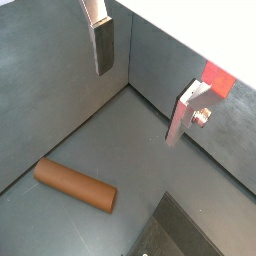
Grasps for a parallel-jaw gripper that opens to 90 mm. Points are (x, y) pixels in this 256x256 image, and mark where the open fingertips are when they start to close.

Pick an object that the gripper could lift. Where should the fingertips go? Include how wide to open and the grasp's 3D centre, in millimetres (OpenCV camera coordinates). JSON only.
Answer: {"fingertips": [[67, 205], [81, 168]], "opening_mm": 55, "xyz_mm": [-91, 78, 286]}

